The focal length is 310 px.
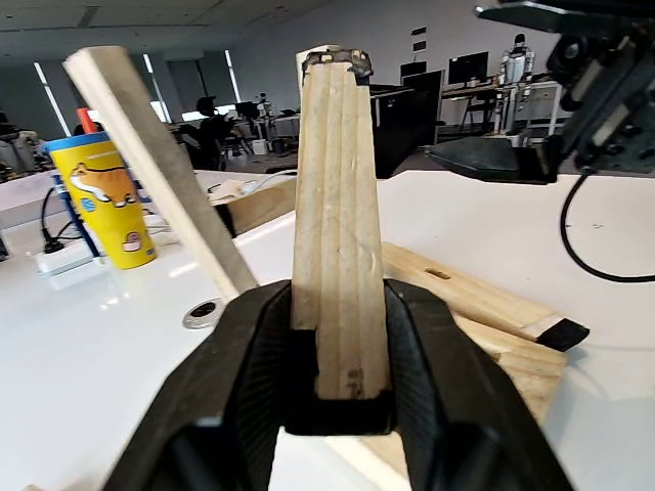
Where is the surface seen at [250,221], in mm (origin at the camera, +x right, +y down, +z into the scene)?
(-62, -34, 228)

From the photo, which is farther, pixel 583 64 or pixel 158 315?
pixel 158 315

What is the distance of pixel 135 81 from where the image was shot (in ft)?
0.52

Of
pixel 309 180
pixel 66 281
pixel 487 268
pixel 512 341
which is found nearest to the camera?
pixel 309 180

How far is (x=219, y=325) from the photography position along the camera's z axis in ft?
0.23

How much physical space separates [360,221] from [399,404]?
0.06 meters

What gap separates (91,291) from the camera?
1.511ft

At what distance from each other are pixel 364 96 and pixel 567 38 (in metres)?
0.10

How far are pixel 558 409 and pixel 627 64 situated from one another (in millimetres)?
189

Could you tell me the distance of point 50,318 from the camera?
1.330 feet

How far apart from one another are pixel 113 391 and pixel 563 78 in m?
0.39

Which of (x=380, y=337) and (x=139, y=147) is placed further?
(x=139, y=147)

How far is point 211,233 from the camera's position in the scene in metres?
0.20

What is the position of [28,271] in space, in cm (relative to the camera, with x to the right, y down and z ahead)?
(-57.6, 0.7, 58.1)

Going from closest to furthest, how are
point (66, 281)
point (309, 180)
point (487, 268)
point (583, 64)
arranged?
1. point (309, 180)
2. point (583, 64)
3. point (487, 268)
4. point (66, 281)

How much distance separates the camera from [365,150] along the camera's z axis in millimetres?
116

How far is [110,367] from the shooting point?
30.1 cm

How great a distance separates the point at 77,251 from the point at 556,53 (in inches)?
27.88

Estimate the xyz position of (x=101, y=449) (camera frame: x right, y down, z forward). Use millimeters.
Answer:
(-166, 130, 221)

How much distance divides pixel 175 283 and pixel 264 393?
428 mm

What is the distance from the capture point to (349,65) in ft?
0.44

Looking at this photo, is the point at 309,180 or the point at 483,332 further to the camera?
the point at 483,332

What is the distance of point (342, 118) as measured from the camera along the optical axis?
123 mm
